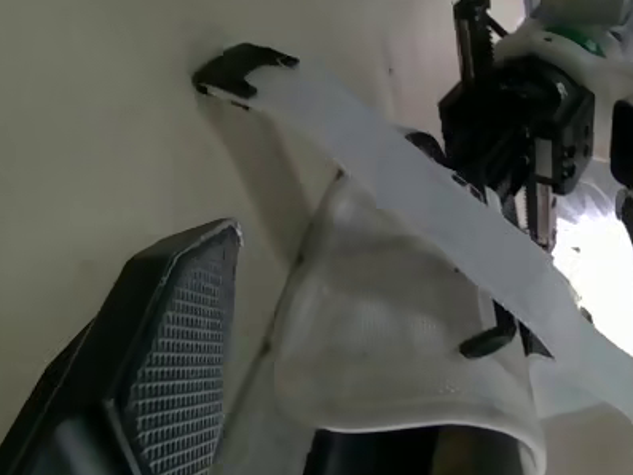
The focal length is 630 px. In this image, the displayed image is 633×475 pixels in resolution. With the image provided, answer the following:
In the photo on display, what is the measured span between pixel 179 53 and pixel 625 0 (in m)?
0.210

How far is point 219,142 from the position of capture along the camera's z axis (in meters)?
0.168

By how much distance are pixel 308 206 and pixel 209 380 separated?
0.137 meters

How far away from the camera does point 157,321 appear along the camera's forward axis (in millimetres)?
72

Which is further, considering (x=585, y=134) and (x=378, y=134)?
(x=585, y=134)

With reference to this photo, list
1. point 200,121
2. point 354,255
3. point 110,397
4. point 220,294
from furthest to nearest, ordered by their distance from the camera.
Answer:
point 354,255, point 200,121, point 220,294, point 110,397

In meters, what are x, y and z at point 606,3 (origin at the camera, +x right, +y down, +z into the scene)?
(0.130, -0.105, 0.260)

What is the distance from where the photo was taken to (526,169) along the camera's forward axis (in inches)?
10.00

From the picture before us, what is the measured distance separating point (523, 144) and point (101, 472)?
21.7 cm

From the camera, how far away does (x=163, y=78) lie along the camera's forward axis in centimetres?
14.5

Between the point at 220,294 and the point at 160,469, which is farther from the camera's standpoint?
the point at 220,294

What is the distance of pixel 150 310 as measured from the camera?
0.073 meters

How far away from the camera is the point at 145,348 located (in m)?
0.069

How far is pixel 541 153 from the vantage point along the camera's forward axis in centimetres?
24.6

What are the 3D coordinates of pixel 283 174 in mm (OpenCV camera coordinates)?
(-11, -21, 203)

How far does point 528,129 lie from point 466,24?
4.9cm

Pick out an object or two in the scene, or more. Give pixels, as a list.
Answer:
- strap (393, 198)

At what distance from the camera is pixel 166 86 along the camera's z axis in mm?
146
